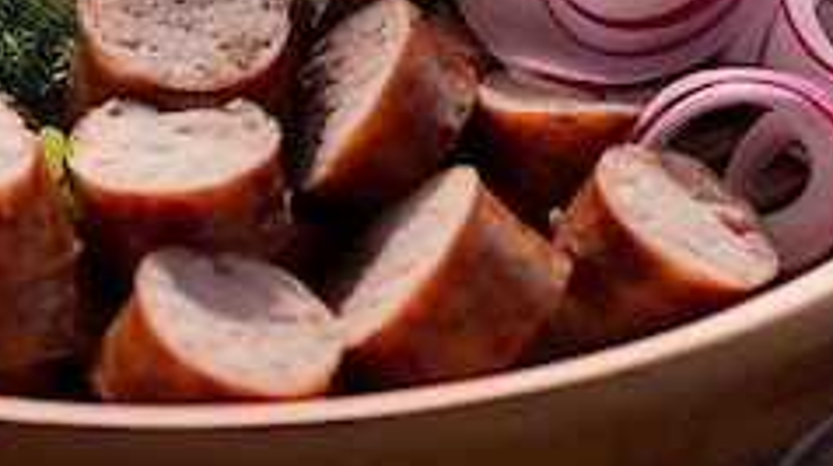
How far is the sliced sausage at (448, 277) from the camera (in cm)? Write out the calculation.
Edges: (516, 215), (353, 385)
True span ≈ 3.2 cm
Span in pixels = √((516 - 353)² + (385 - 215)²) = 236 px
Focal length ≈ 5040 px
Distance from the camera = focal length · true span / span in pixels = 5040 · 3.2 / 236 = 68.3 cm
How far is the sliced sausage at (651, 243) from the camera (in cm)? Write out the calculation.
Edges: (555, 243), (773, 243)
True span ≈ 3.0 cm
Span in pixels = 773 - 555 = 218 px
Distance from the camera = focal length · true span / span in pixels = 5040 · 3.0 / 218 = 69.4 cm
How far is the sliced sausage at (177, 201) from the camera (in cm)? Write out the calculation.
Edges: (71, 189), (286, 189)
True span ≈ 2.9 cm
Span in pixels = 286 - 71 = 215 px
Distance from the camera = focal length · true span / span in pixels = 5040 · 2.9 / 215 = 68.0 cm
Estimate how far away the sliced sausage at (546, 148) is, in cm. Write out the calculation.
Edges: (479, 84), (639, 114)
True span ≈ 2.3 cm
Span in pixels = √((639 - 479)² + (114 - 84)²) = 163 px
Distance from the camera = focal length · true span / span in pixels = 5040 · 2.3 / 163 = 71.1 cm
